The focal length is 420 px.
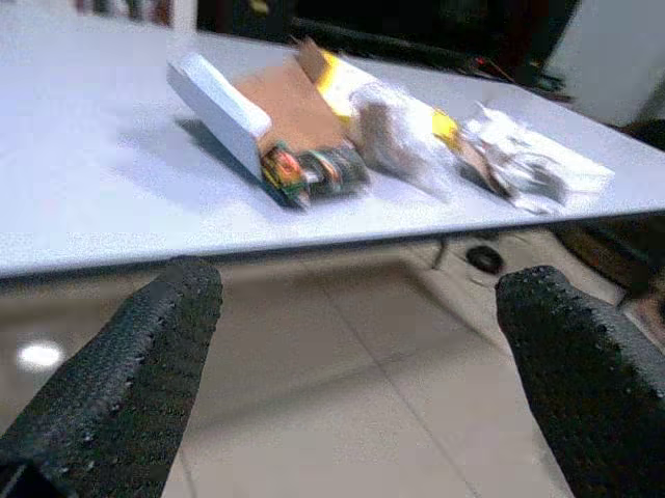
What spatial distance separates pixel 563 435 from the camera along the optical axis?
7.6 centimetres

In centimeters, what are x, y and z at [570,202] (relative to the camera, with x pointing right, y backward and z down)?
(28.4, -49.9, -5.0)

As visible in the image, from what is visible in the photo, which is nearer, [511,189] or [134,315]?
[134,315]

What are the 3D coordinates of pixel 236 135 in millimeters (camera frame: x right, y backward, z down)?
(-72, -317, -82)

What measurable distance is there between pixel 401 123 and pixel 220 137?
0.166 m

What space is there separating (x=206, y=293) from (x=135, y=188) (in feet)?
0.782

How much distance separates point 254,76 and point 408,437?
81.2 cm

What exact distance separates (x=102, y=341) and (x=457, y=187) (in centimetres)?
43.1

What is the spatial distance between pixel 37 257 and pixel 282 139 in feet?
0.802

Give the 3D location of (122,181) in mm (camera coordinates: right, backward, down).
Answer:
(-149, -298, -45)

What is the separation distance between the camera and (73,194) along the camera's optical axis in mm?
270

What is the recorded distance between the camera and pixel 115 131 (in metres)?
0.357

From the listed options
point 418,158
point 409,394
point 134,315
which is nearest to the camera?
point 134,315

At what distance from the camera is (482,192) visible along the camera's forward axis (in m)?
0.457

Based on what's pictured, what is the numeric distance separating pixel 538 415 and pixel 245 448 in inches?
33.52

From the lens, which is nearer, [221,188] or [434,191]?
[221,188]

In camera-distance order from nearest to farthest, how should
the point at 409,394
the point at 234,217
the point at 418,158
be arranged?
the point at 234,217 < the point at 418,158 < the point at 409,394

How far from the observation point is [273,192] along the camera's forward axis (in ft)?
1.109

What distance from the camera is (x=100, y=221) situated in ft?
0.836

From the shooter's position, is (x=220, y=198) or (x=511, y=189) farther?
(x=511, y=189)

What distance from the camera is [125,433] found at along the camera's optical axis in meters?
0.059

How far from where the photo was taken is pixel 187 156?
353 millimetres

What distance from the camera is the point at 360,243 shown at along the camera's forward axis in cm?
32.2
